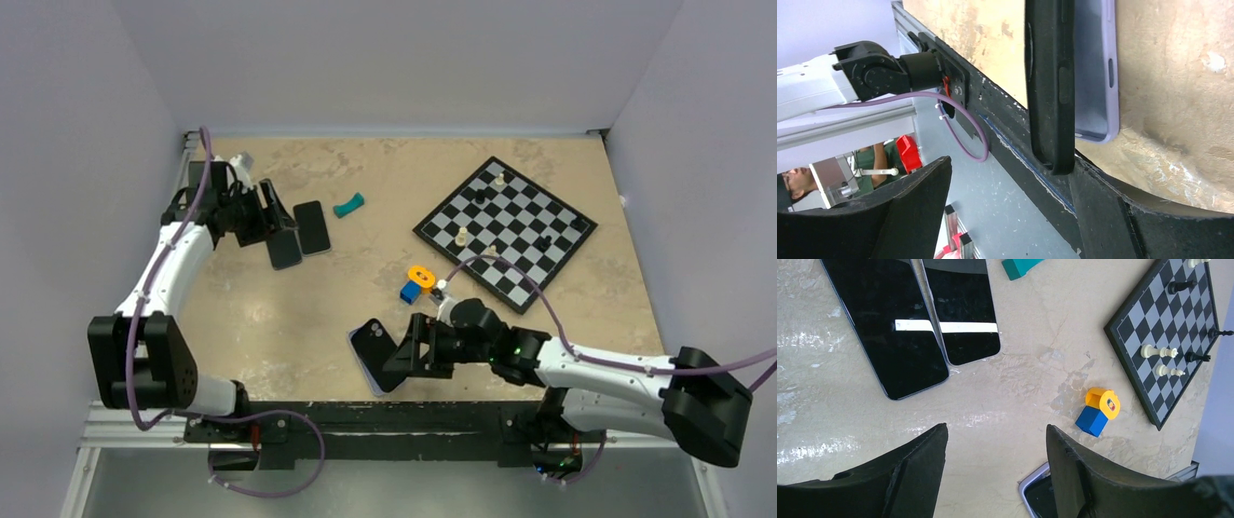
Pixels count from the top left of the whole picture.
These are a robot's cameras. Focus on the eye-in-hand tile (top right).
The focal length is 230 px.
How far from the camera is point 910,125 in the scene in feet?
3.07

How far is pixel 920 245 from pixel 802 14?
64.2cm

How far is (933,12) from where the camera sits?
39.3 centimetres

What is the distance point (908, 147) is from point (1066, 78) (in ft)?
3.91

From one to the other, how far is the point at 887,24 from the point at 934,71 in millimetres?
334

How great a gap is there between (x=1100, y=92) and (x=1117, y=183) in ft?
0.27

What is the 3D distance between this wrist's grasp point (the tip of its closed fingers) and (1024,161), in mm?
141

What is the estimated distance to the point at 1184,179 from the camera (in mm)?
147

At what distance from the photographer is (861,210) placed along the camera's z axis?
0.07 m

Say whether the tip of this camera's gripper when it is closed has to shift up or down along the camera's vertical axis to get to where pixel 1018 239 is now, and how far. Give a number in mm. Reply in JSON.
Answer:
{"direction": "down", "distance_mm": 147}

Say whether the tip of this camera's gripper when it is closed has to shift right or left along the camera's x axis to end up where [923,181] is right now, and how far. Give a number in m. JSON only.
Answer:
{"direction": "left", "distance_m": 0.036}

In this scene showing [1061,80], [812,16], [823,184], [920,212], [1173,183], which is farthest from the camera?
[823,184]

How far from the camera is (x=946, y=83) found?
0.40 metres

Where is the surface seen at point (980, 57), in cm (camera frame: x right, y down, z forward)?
(-3.9, -10.1, 31.2)

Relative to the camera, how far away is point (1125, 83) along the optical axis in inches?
6.26

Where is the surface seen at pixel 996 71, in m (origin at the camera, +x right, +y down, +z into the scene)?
(-0.016, -0.075, 0.289)

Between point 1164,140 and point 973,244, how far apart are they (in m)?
0.62

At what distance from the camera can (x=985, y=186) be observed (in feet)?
1.41

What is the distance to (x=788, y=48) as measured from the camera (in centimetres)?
51.4

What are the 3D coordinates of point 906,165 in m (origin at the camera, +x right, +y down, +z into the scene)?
(-0.544, 0.172, 1.228)

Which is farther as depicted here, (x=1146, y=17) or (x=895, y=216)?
(x=1146, y=17)

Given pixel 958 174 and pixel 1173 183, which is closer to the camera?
pixel 1173 183

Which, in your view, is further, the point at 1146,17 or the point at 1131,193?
the point at 1146,17

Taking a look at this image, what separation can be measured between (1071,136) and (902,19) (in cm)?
57.5

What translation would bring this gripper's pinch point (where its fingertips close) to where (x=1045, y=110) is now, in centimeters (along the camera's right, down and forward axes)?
(2.5, -4.0, 0.0)

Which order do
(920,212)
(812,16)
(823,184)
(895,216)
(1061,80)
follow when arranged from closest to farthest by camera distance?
(895,216)
(920,212)
(1061,80)
(812,16)
(823,184)

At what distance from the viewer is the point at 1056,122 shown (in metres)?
0.13
